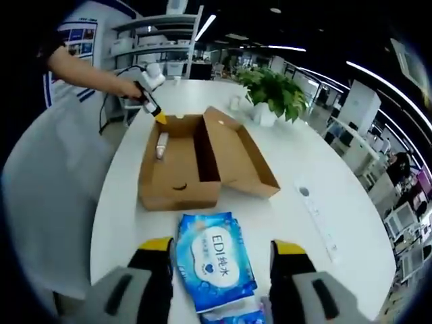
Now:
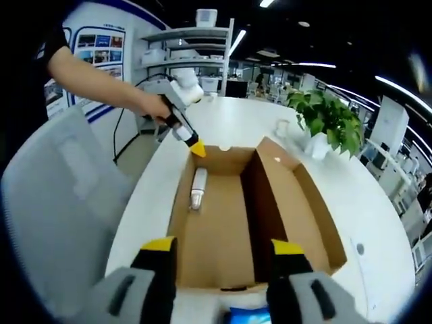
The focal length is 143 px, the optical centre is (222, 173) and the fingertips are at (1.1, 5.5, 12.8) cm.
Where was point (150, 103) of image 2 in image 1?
[128, 87]
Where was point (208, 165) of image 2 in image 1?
[169, 130]
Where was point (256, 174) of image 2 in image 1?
[204, 134]
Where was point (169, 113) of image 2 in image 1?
[141, 94]
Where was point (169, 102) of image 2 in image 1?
[140, 87]
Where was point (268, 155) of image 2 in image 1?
[213, 119]
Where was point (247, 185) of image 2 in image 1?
[198, 143]
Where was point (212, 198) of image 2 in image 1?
[172, 153]
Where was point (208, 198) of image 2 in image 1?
[169, 152]
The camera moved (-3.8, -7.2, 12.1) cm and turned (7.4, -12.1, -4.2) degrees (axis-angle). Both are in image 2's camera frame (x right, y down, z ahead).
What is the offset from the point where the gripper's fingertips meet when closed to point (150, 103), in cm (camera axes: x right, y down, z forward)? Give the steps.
Match in image 1: (128, 87)
Lens distortion: too large to triangulate
Estimated depth ≈ 22.2 cm
Right of the camera ≈ -13.5 cm
Down from the camera ≈ -13.3 cm
From the fingertips = (right, down, depth) - fingertips = (-13.5, -13.3, 22.2) - (1.1, 5.5, 12.8) = (-14.6, -18.8, 9.4) cm
If I closed now, would that point be between the fingertips? no
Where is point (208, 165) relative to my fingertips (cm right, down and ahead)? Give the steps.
Match in image 1: (169, 130)
Lens distortion: too large to triangulate
Estimated depth ≈ 36.0 cm
Right of the camera ≈ -3.4 cm
Down from the camera ≈ -2.2 cm
From the fingertips = (right, down, depth) - fingertips = (-3.4, -2.2, 36.0) - (1.1, 5.5, 12.8) = (-4.5, -7.7, 23.2) cm
If I closed now, would that point be between the fingertips? no
